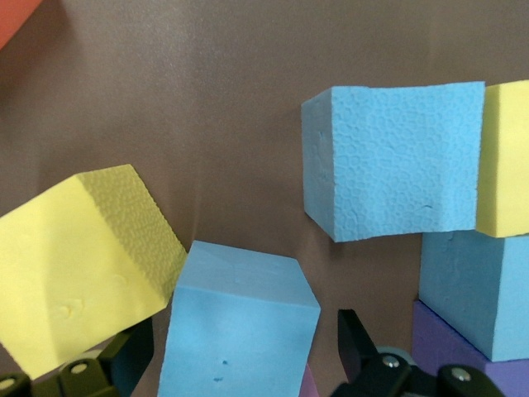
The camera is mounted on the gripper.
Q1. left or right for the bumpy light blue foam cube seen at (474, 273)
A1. right

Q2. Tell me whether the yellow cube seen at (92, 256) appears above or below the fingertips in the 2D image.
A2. above

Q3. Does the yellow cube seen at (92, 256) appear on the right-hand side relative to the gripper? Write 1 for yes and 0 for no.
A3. 0

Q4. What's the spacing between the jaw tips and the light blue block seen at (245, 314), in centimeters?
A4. 3.8 centimeters

